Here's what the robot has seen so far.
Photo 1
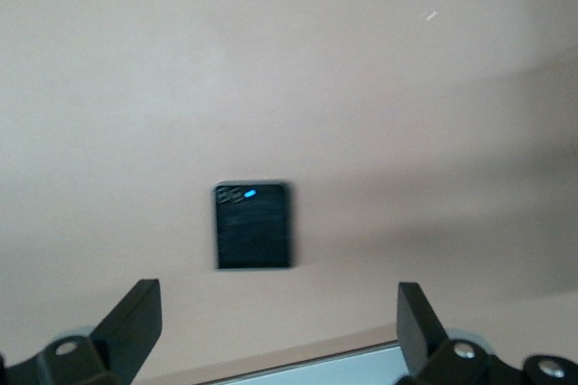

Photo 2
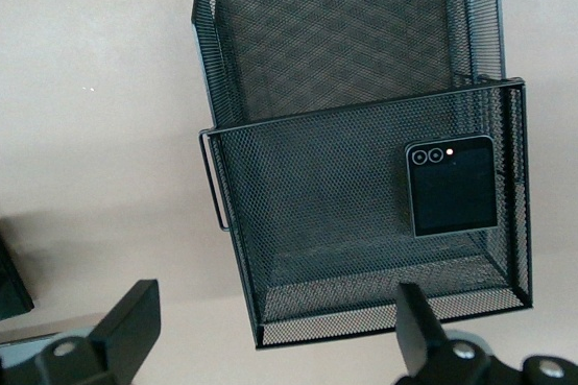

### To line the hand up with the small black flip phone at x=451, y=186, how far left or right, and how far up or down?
Correction is 12.9 cm right and 0.7 cm up.

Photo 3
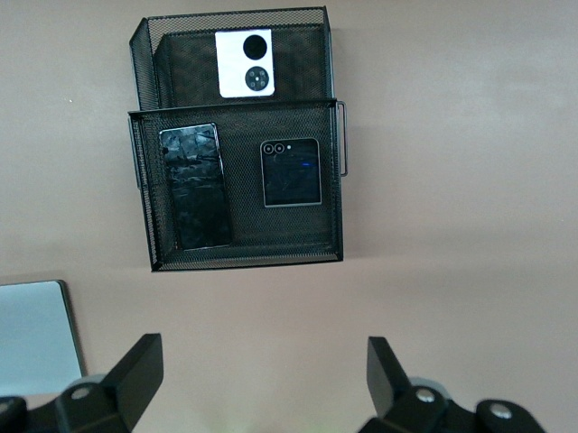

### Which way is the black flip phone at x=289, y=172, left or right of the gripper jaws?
Looks like right.

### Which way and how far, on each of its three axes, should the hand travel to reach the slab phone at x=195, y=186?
It needs 10.8 cm left, 6.7 cm up and 28.9 cm forward.

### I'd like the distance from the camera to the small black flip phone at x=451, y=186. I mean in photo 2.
I'd say 33.2 cm.

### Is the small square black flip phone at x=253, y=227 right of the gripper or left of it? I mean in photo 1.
I'd say left.

